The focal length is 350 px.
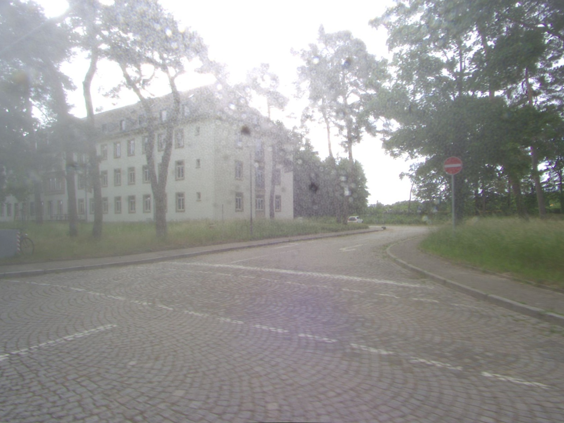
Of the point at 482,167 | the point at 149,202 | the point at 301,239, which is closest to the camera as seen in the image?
the point at 482,167

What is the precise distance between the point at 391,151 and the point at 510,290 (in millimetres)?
13040

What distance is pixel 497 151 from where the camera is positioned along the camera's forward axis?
15.4 m

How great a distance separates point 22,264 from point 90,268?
2172 millimetres

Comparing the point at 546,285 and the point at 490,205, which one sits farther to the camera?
the point at 490,205

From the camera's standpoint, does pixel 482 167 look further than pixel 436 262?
Yes

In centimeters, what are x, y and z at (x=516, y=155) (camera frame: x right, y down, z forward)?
(1115, -255, 1643)

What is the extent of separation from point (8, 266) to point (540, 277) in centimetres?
1423

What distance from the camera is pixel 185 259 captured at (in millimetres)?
12799

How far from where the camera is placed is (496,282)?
7492 millimetres

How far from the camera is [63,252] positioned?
1289 centimetres

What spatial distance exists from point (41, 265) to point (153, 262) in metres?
3.32

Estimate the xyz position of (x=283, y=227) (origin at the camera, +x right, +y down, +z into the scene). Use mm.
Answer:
(79, 1126, 24965)

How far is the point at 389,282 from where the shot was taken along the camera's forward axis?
320 inches

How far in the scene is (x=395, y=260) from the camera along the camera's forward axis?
11903 mm

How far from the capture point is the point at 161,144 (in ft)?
137

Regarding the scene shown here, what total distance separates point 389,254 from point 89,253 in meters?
11.3

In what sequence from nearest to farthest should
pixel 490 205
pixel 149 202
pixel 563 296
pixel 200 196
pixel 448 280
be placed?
1. pixel 563 296
2. pixel 448 280
3. pixel 200 196
4. pixel 149 202
5. pixel 490 205

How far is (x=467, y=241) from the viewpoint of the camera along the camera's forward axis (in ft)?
33.6

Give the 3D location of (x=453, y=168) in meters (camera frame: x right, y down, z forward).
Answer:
(5.96, -1.43, 12.04)

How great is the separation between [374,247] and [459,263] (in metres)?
7.55

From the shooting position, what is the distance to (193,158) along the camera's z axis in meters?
38.8

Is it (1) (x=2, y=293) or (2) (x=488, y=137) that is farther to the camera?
(2) (x=488, y=137)
